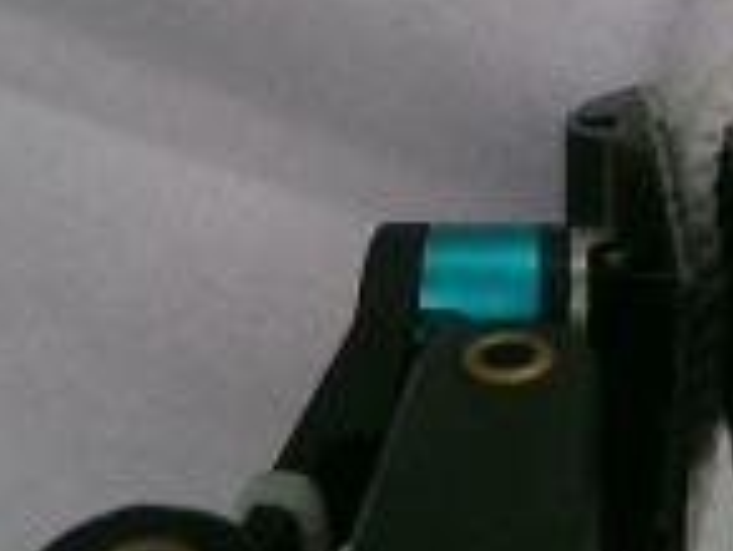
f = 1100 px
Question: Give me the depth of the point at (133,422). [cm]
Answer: 14.2 centimeters

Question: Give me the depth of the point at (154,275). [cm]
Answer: 15.5 centimeters

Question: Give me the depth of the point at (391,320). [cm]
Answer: 7.8 centimeters

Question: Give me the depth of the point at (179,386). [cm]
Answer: 14.2 centimeters

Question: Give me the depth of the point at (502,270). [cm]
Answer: 7.8 centimeters

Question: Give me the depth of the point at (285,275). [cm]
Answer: 15.0 centimeters

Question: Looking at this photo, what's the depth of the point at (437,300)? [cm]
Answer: 7.9 centimeters

